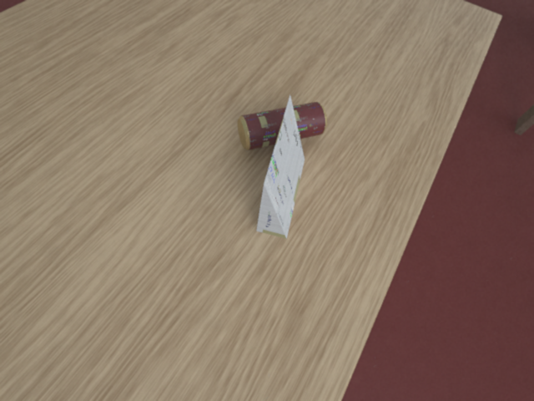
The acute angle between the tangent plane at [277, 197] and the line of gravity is 20 degrees.
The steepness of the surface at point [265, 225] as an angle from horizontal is 90 degrees.
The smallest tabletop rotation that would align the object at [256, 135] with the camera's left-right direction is 19 degrees.
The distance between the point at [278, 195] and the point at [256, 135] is 125 mm.
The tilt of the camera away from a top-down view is 30 degrees.
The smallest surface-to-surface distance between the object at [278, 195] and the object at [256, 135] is 4 mm.
